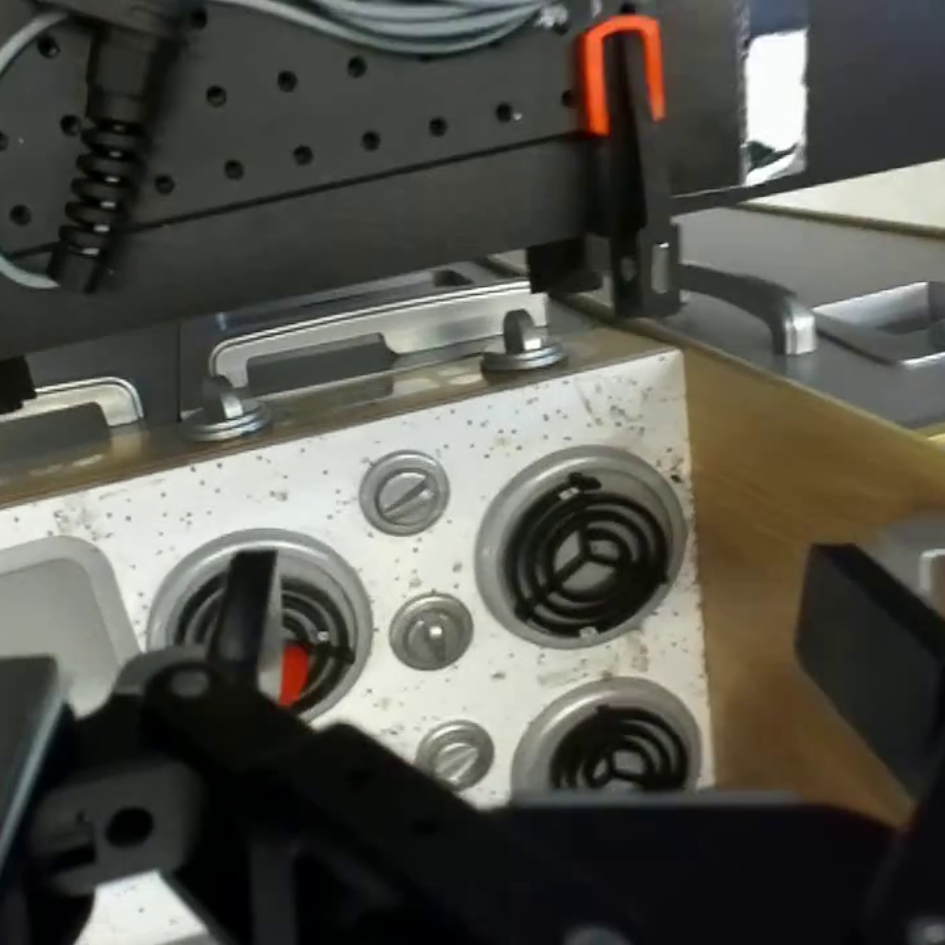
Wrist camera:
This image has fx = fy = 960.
Prompt: Not the length, the width: how wide is the burner located at (584,523)?
A. 5.0 inches
B. 21.7 inches
C. 10.4 inches
Response: A

Prompt: what is distance of the burner located at (584,523) to the camera
A. 84.0 inches
B. 21.8 inches
C. 42.7 inches
Response: B

